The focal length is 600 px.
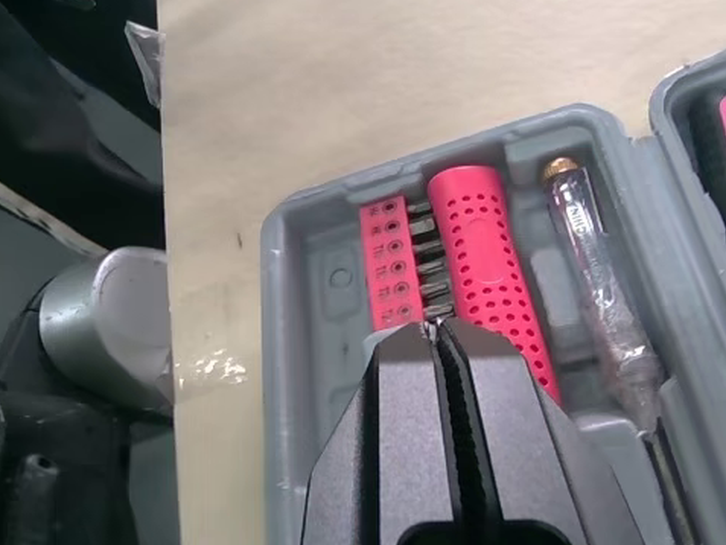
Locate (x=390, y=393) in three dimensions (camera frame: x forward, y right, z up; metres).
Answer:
(0.071, 0.003, -0.014)

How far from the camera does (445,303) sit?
0.18 meters

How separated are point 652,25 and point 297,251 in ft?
0.48

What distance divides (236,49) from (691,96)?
20.6cm

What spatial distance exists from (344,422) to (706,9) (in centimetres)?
20.8

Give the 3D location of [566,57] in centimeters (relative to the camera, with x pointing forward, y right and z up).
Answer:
(21.6, 7.4, 7.8)

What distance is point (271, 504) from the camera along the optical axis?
0.16 m

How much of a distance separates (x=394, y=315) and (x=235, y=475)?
0.07m

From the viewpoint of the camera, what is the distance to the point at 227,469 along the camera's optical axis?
19.7 cm

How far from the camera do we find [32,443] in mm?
255

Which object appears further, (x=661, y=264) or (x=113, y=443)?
(x=113, y=443)

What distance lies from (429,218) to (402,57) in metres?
0.09

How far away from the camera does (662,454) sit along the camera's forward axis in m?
0.14

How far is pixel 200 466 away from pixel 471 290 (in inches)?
4.30

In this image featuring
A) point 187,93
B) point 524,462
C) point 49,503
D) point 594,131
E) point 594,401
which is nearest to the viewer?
point 524,462

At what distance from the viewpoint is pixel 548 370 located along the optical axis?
15.4 centimetres

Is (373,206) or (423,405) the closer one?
(423,405)

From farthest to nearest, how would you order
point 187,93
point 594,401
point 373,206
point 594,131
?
point 187,93, point 373,206, point 594,131, point 594,401

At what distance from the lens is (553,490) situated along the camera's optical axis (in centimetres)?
6.1

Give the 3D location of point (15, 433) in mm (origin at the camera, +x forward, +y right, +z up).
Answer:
(250, -143, -66)

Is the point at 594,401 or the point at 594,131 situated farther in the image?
the point at 594,131

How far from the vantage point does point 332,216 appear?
0.693ft

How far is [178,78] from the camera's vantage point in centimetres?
30.4
